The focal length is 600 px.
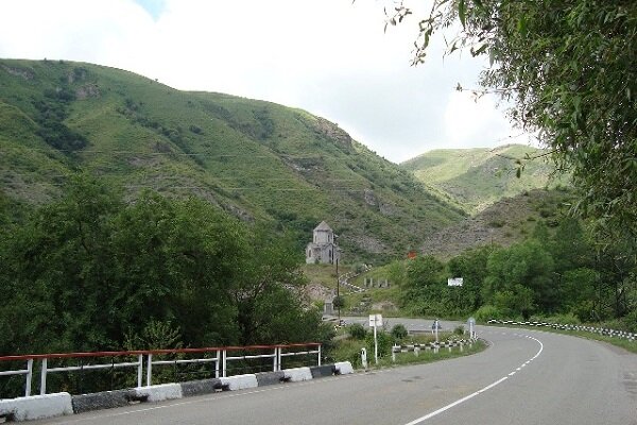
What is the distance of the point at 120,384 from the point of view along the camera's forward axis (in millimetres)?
23328

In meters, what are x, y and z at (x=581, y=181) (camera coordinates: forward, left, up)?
(7.55, -3.30, 0.39)

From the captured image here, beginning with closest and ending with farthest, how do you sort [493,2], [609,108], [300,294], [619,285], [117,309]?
[609,108] → [493,2] → [117,309] → [300,294] → [619,285]

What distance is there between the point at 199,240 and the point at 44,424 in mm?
23501

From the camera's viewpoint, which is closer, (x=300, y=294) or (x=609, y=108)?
(x=609, y=108)

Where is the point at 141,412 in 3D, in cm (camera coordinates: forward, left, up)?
(1102, 325, -367)

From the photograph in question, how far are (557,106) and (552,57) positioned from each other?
1022 mm

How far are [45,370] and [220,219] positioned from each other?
25788 mm

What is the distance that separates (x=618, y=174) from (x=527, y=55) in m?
1.72

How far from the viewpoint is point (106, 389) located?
2248cm

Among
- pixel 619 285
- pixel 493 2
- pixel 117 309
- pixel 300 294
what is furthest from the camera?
pixel 619 285

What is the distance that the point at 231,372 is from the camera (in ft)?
92.6

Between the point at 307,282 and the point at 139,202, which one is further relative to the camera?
the point at 307,282

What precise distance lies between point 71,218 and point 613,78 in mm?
28585

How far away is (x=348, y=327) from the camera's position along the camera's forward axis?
59.3 metres

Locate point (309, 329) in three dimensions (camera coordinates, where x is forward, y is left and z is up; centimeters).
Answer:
(3984, 60, -779)

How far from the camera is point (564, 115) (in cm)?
596

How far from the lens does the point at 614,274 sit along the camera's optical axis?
72.6 metres

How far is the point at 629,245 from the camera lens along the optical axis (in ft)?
26.2

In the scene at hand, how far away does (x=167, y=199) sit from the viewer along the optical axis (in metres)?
35.3

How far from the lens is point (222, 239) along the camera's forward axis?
3441 cm

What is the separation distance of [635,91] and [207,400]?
36.0ft
